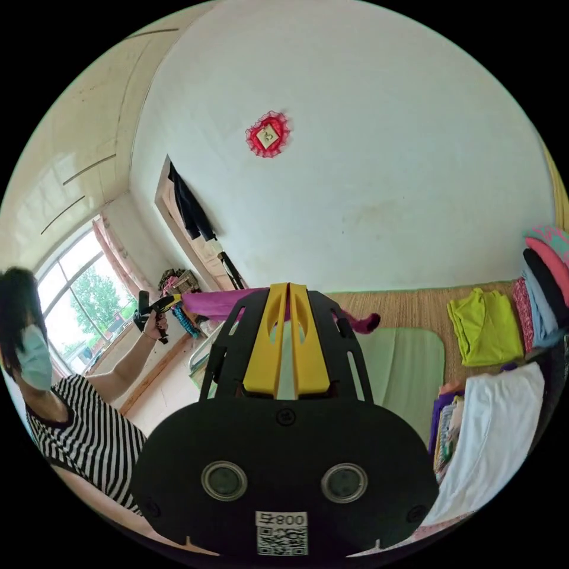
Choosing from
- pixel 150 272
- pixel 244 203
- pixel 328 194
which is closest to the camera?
pixel 328 194

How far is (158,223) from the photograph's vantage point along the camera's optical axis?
1.965 meters

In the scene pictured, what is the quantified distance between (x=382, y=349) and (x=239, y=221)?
1166 mm

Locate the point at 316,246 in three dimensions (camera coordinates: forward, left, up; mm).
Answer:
(920, -173, 237)

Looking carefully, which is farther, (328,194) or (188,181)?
(188,181)

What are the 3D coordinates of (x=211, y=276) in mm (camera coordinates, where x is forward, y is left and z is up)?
(2237, 1081, 171)

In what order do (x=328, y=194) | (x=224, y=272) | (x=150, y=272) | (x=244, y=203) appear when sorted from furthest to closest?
(x=150, y=272) → (x=224, y=272) → (x=244, y=203) → (x=328, y=194)

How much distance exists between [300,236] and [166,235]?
225.5cm

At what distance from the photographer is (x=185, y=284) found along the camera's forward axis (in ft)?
7.191

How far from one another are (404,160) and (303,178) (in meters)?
0.461

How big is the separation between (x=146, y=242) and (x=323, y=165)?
127.82 inches

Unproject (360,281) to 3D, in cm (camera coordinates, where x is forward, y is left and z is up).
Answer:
(90.6, -42.7, 4.2)

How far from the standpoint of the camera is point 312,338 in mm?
78

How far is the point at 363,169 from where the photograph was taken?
53.6 cm

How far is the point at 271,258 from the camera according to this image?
46.61 inches

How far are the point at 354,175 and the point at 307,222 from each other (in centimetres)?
34.8

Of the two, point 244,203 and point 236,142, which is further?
point 244,203

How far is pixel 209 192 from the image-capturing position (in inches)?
41.89

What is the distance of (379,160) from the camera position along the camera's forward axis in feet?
1.572

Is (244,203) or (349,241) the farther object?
(244,203)

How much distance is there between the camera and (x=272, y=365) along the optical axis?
6.6 centimetres

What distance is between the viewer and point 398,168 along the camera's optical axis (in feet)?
1.499

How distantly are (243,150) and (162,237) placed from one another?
2.323 m
